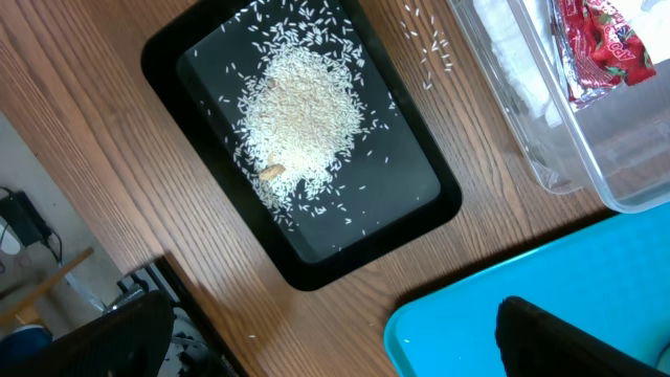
### How far does the camera sit from the teal tray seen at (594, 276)?
35.1 centimeters

### Left/right offset of the teal tray with respect to the end effector?
Right 27.0 centimeters

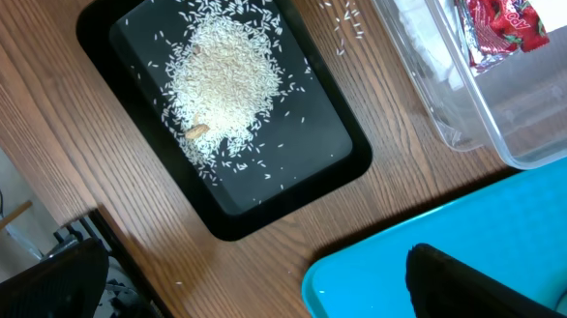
### How far does the camera sit from the black tray seen at (322, 159)?
34.7 centimeters

### Left/right offset of the teal tray seen at (499, 229) with respect to the end effector?
Right 27.4 centimeters

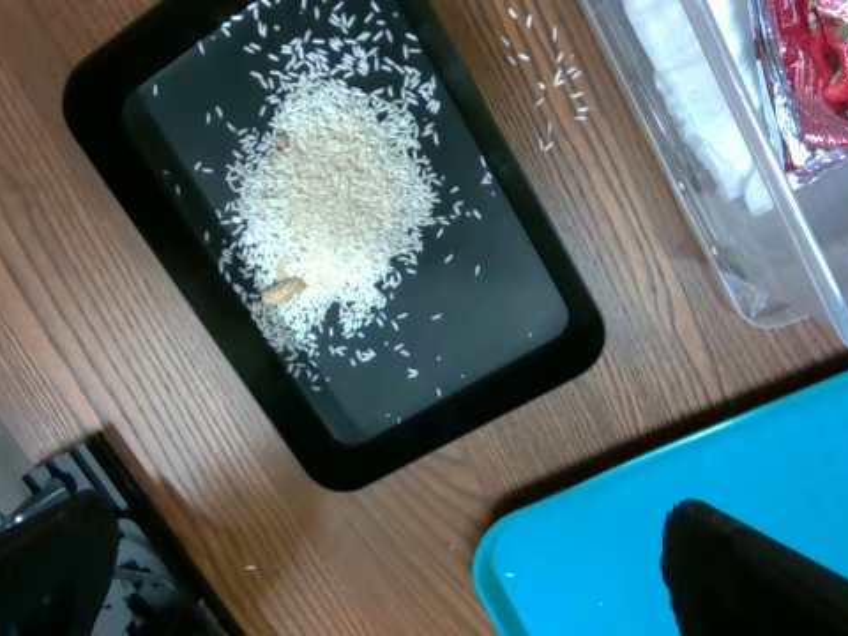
### How far does the camera sit from the black tray seen at (514, 338)?
34.6 centimeters

### Left/right offset of the black tray seen at (514, 338) with respect to the end effector?
Right 7.3 centimeters

